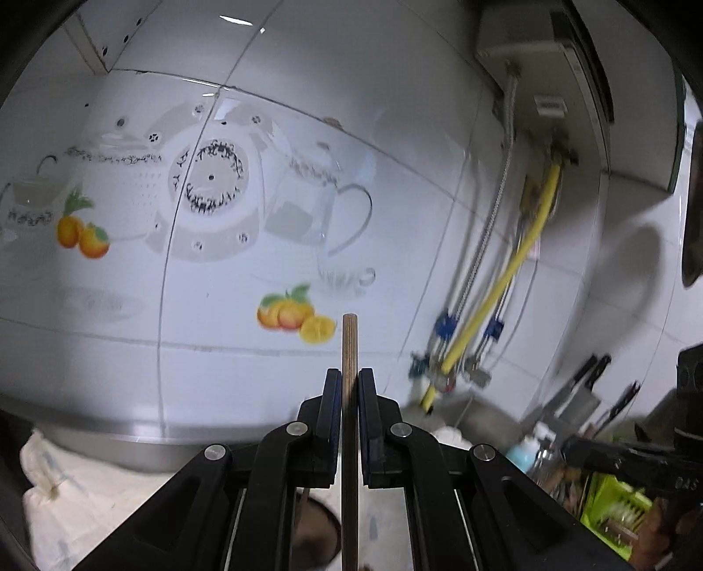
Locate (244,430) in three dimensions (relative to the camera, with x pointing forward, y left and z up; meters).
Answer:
(0.291, 0.133, -0.155)

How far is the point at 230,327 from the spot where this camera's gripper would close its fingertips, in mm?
172

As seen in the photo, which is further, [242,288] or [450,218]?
[450,218]

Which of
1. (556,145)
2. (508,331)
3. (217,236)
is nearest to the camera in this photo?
(217,236)

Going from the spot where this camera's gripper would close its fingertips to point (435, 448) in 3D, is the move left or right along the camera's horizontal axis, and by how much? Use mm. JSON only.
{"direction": "right", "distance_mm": 25}

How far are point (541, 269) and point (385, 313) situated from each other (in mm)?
413

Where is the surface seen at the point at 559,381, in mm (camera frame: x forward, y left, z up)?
(605, -611, -226)

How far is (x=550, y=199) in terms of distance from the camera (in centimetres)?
34.1

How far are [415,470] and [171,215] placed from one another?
0.24 m

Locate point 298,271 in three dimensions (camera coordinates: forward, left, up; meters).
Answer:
(0.271, 0.054, 0.034)

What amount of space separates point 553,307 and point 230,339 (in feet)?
1.99

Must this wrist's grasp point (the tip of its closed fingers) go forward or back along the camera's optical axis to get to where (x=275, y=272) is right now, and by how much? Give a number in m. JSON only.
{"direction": "forward", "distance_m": 0.127}

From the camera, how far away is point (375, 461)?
2.80 inches

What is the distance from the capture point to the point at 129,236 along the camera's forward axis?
0.548 ft

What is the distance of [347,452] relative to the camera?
4.19 inches

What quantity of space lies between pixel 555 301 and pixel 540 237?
150 mm

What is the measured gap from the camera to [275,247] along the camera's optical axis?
248mm

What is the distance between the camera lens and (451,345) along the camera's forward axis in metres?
0.48

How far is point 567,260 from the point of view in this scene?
453 mm

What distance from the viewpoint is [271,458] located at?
6.7 cm

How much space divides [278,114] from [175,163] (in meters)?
0.10

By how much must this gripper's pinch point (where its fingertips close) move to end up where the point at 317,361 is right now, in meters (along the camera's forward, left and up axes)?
(0.196, 0.043, -0.035)

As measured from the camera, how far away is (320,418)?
0.09 metres

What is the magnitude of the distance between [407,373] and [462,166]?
343mm

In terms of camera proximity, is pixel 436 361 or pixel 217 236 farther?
pixel 436 361

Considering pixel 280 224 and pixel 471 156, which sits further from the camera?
pixel 471 156

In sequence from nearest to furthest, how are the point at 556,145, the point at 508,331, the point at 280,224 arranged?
the point at 280,224 < the point at 556,145 < the point at 508,331
